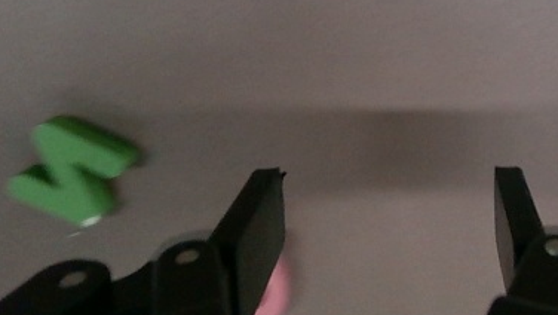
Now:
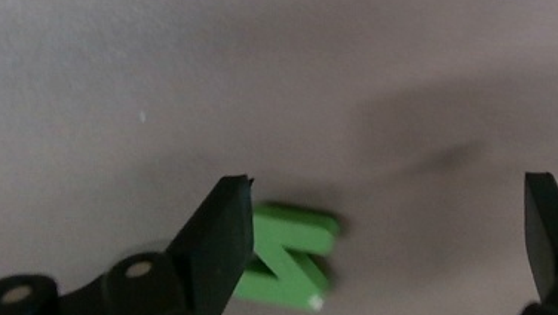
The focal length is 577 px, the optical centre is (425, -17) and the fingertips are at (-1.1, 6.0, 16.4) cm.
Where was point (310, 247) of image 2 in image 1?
[103, 170]
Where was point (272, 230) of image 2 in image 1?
[68, 146]
